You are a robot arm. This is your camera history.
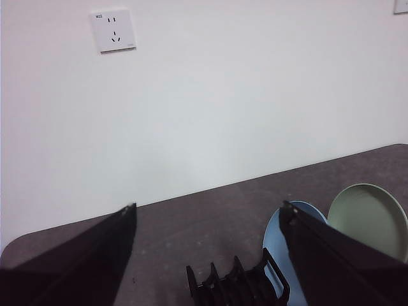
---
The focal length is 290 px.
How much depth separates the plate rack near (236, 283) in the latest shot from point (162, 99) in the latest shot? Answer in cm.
20.4 cm
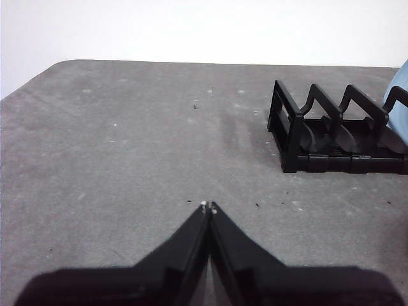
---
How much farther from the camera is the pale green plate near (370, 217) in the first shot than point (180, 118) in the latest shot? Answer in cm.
14.8 cm
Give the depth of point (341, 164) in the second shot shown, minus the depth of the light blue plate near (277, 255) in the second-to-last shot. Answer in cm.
-26.6 cm
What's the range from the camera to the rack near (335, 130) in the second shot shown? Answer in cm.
33.6 cm
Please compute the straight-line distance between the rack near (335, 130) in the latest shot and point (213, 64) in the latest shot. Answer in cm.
45.9 cm
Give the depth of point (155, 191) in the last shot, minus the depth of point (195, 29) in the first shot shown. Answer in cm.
-44.7 cm
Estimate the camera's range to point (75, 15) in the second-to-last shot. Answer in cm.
68.4 cm
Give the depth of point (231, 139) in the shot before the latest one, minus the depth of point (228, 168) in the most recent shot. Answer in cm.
55.3 cm
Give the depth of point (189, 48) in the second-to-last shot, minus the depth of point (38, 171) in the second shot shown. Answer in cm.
43.9 cm
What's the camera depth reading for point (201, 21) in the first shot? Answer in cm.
76.0 cm
